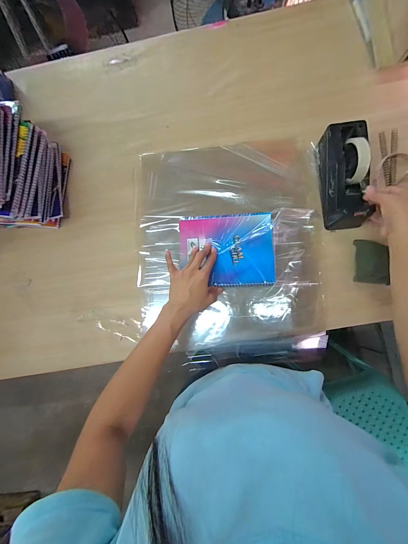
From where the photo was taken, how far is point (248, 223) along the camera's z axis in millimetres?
541

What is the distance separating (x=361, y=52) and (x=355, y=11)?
13.6 cm

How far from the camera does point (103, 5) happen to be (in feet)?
5.667

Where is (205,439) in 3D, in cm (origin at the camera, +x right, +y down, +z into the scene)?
(0.2, 15.1, 22.5)

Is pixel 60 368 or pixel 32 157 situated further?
pixel 60 368

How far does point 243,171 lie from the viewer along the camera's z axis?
25.10 inches

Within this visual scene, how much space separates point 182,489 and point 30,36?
2.948 m

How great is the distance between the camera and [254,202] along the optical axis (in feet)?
2.029

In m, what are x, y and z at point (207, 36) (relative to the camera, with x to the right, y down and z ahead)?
(0.010, -0.634, 0.673)

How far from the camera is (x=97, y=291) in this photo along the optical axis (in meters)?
0.640

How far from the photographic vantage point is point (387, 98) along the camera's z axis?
0.598 metres

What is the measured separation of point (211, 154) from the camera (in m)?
0.640

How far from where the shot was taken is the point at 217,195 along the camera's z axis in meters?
0.637

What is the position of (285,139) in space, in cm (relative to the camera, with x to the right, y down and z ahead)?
(20.4, -33.4, 62.8)

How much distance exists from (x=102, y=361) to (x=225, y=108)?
2.340ft

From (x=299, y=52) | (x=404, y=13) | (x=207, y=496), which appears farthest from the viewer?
(x=299, y=52)

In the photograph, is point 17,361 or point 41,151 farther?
point 17,361

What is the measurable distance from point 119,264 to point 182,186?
262mm

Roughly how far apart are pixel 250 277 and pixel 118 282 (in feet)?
1.114

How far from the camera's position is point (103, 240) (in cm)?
66.3

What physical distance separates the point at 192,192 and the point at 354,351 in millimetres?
1235

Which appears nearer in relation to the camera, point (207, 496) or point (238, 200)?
point (207, 496)

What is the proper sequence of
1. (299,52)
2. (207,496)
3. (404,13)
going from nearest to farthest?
(207,496)
(404,13)
(299,52)
